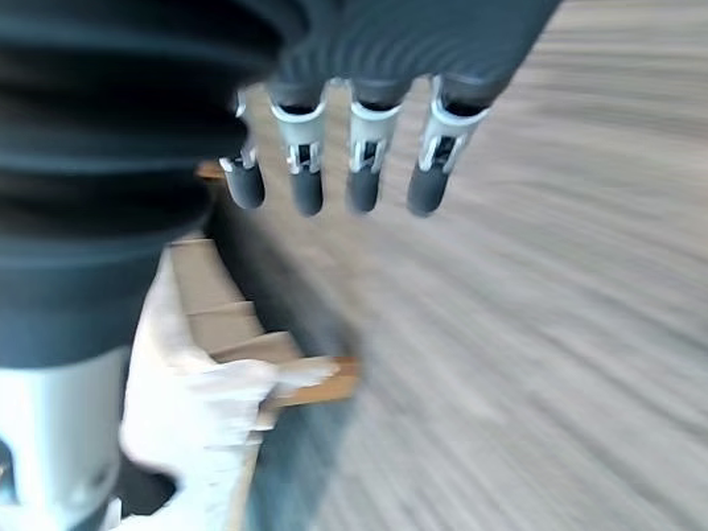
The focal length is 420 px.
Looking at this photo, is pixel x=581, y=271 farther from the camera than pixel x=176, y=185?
Yes

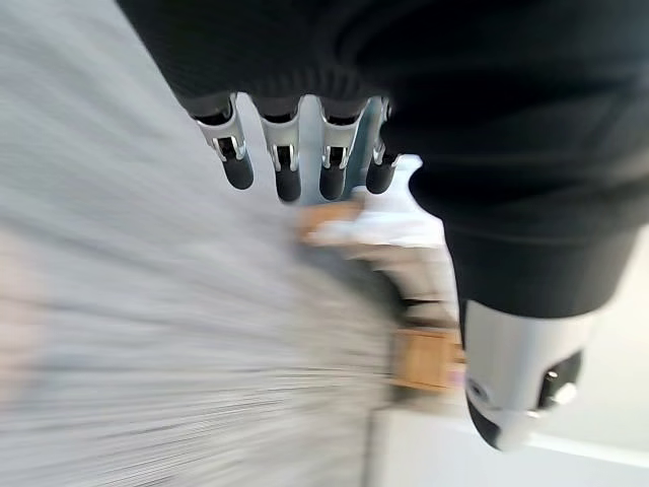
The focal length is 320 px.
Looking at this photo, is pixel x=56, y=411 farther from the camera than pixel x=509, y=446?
Yes

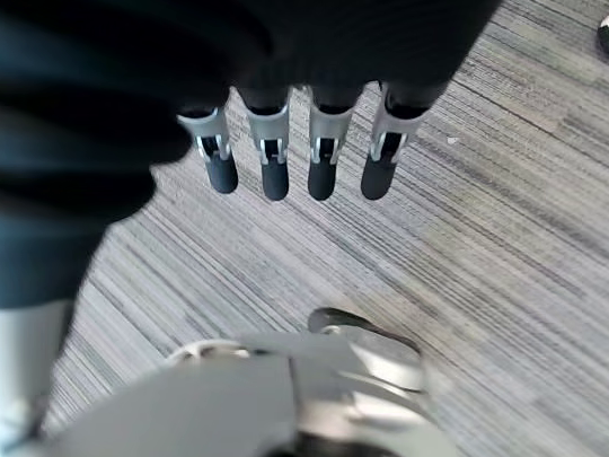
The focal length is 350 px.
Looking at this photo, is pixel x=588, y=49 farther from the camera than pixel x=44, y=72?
Yes

